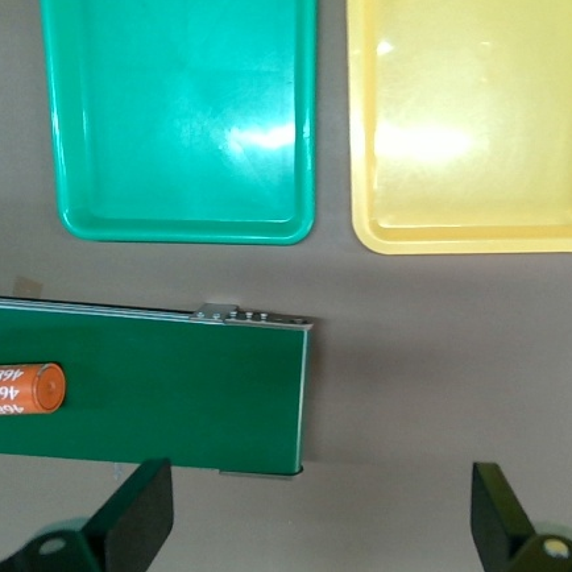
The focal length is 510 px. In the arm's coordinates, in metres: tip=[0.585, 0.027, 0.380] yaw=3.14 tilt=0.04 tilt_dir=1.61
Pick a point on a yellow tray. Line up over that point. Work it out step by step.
Yellow tray: at (490, 103)
Going straight down, the gripper lands at: (346, 290)
Error right in the picture ≈ 0.147 m
Error up in the picture ≈ 0.187 m
Picture right, in the arm's axes = (cos(yaw), sin(yaw)) = (cos(3.14), sin(3.14)) = (-1.000, 0.002)
Picture up, in the arm's axes = (-sin(yaw), cos(yaw)) = (-0.002, -1.000)
Move = error right × picture right + error up × picture up = 0.147 × (-1.000, 0.002) + 0.187 × (-0.002, -1.000) = (-0.147, -0.187) m
Goal = tip + move = (0.585, 0.027) + (-0.147, -0.187) = (0.438, -0.160) m
Distance to move = √((-0.147)² + (-0.187)²) = 0.238 m
Lined up to begin with (within 0.02 m)? 0.238 ≥ 0.02, so no
